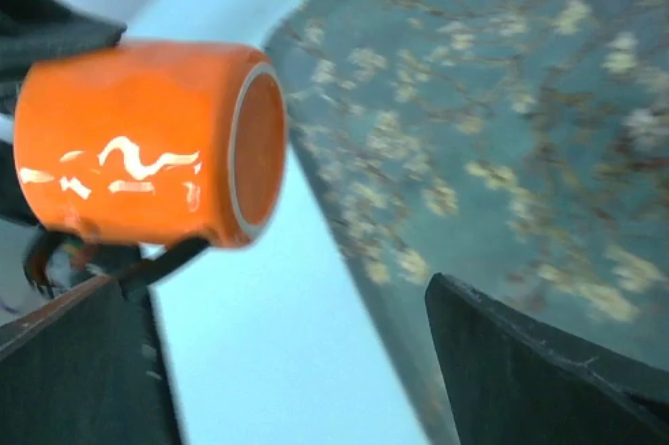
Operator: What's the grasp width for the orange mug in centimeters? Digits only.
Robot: 10.6
